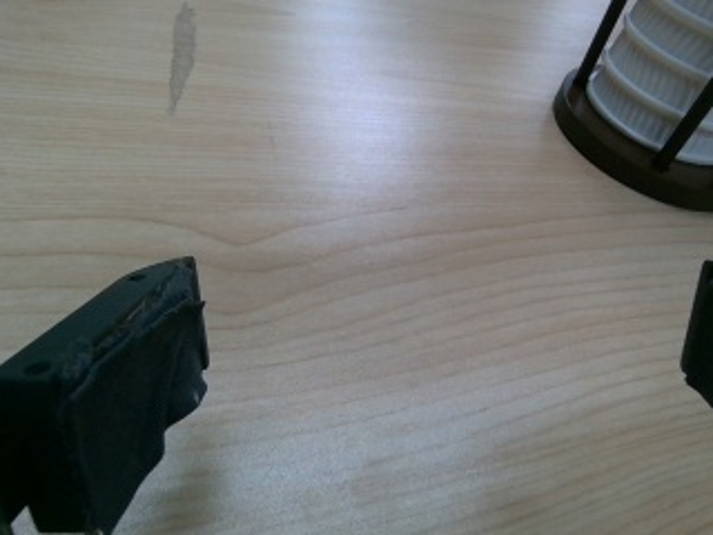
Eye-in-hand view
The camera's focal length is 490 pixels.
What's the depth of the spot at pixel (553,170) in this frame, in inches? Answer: approx. 7.9 in
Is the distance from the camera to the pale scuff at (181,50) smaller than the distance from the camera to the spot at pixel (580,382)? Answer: nope
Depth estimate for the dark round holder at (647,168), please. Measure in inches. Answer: approx. 7.7 in
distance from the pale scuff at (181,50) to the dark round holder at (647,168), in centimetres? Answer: approx. 20.6 cm
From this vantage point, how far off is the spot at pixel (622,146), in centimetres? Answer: approx. 20.4 cm
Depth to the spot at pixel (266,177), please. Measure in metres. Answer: approx. 0.169 m
